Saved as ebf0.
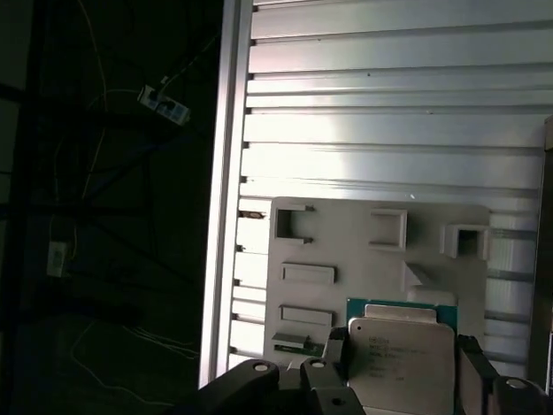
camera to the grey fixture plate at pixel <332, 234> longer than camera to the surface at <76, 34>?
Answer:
Nope.
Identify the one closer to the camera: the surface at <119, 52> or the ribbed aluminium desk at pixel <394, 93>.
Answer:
ribbed aluminium desk at pixel <394, 93>
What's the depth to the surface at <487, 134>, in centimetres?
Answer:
33.7
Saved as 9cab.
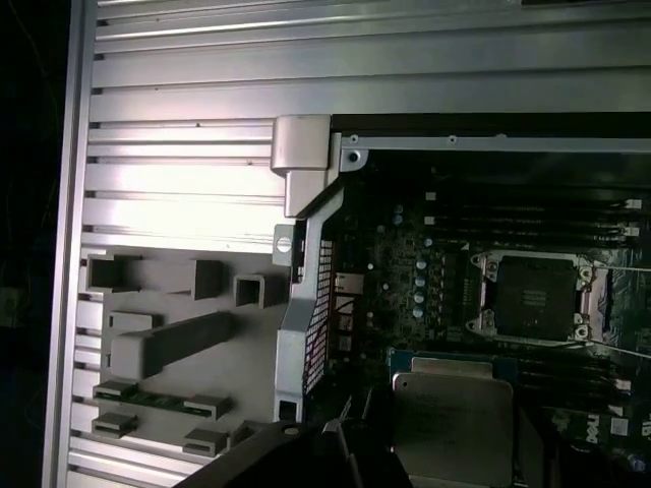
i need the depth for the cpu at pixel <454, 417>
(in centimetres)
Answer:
12.1
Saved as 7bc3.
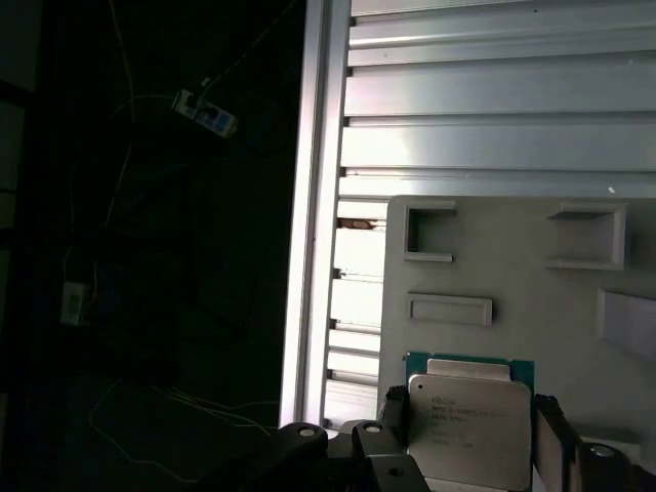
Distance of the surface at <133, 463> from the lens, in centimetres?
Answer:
135.1
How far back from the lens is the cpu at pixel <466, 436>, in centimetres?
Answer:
14.6
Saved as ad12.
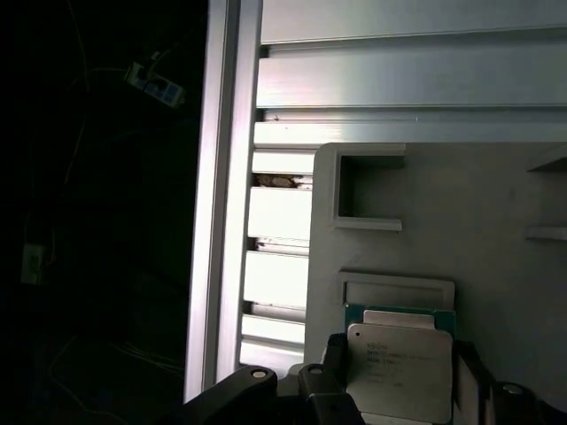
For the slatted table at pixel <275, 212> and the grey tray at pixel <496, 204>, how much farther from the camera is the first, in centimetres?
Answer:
3.8
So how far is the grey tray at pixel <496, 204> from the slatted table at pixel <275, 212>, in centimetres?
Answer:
11.9
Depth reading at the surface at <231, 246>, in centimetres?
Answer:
22.0
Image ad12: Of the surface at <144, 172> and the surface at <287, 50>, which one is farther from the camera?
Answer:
surface at <144, 172>
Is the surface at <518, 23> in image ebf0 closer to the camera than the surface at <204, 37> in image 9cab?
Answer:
Yep.
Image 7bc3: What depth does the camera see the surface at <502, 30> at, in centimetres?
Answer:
28.7
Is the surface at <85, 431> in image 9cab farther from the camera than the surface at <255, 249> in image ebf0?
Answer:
Yep.
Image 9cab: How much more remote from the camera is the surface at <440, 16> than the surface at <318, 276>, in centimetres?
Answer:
13.1
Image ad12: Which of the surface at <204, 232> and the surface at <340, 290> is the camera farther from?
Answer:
surface at <204, 232>
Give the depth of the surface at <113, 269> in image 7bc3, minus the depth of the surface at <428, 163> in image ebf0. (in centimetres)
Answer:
102.4
